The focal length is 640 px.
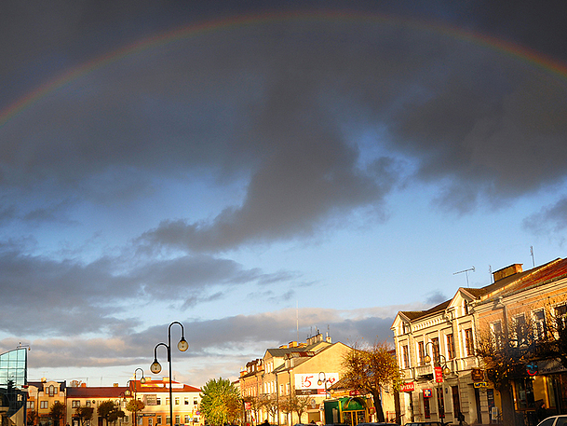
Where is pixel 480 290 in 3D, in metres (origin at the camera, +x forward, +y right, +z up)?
(46.53, 14.26, -5.61)

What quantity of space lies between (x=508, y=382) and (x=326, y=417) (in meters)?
32.7

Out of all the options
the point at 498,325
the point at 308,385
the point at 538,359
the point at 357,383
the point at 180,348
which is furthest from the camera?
the point at 308,385

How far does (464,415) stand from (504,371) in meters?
12.8

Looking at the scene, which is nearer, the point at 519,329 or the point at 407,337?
the point at 519,329

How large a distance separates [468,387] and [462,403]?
1.32m

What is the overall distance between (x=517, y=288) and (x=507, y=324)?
2359mm

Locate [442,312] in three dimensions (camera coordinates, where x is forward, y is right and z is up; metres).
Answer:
(47.26, 11.72, -7.37)

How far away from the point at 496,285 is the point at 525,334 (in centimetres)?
1051

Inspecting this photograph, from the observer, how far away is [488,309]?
4241cm

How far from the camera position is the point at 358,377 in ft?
159

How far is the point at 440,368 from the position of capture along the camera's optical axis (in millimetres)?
45542

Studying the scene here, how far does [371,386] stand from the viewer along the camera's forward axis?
156ft

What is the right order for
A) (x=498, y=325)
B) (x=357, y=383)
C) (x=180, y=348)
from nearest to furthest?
(x=180, y=348) < (x=498, y=325) < (x=357, y=383)

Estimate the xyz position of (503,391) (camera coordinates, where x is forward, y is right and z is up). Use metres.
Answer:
(38.15, 13.06, -10.60)

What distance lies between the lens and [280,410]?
79269 millimetres

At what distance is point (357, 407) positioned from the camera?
60633 mm

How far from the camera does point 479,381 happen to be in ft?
131

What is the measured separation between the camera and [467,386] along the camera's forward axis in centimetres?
4338

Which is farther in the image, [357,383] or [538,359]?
[357,383]

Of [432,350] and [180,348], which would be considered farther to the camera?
[432,350]

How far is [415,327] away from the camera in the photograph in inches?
2018

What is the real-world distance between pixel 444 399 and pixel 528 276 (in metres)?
11.2
